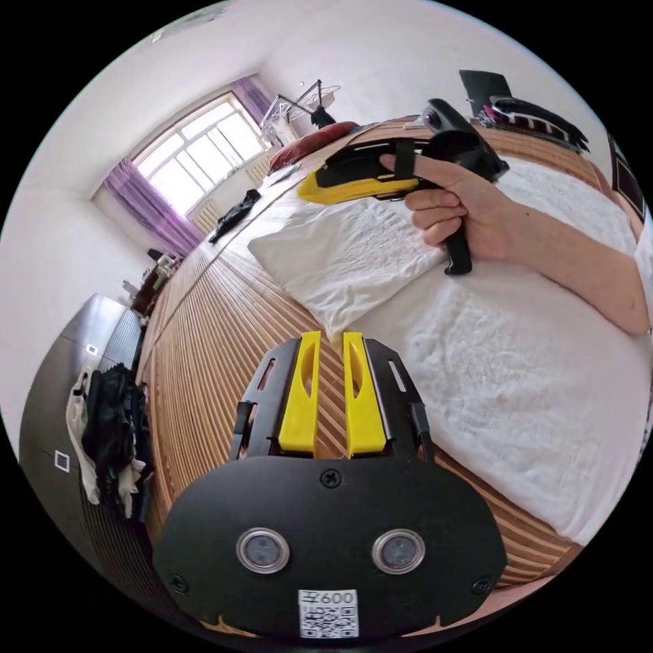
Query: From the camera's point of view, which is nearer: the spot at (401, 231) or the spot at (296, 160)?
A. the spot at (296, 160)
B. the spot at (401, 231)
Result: B
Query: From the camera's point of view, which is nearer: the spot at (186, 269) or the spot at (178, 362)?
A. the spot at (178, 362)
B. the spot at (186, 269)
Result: A
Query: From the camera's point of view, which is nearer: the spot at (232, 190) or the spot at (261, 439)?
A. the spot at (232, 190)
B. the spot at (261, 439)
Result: B
